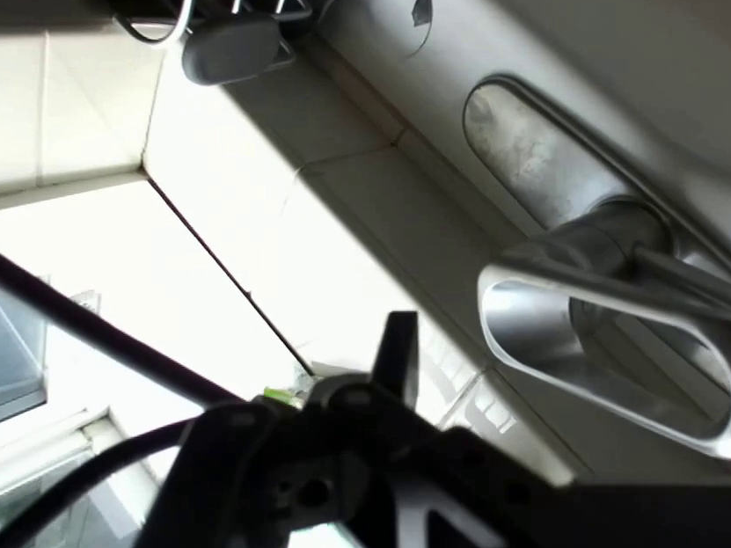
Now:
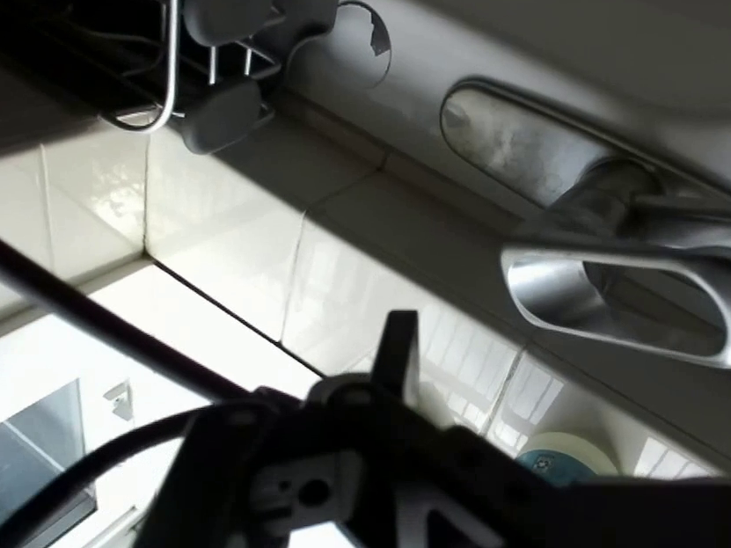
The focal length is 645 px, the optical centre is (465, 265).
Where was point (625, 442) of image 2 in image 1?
hidden
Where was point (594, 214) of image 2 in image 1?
[585, 257]
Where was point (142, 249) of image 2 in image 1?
[139, 163]
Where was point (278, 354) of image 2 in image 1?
[247, 307]
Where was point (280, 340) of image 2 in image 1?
[250, 292]
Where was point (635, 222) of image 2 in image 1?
[630, 277]
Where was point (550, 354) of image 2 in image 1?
[508, 385]
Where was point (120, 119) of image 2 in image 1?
[134, 26]
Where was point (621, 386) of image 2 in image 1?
[571, 439]
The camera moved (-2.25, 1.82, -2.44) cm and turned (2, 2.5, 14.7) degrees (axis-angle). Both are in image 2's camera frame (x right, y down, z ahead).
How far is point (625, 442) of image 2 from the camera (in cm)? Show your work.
Match in image 1: hidden, so can't triangulate
Estimated depth ≈ 33.9 cm
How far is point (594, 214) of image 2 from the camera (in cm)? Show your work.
Match in image 1: (585, 257)
Lens distortion: small
Corrected for the turn = (585, 257) rotated by (-2, -2.5, -14.7) degrees = (553, 253)
Shift in x = 553 - 594 = -41 px
Pixels from centre = 553 - 465 = 88 px
Depth = (focal length * move right - pixels from centre * move ahead) / shift = (645 * (-2.25) - 88 * (-2.44)) / (-41) = (-1451.25 - (-214.72)) / (-41) = -1236.53 / (-41) = 30.2 cm
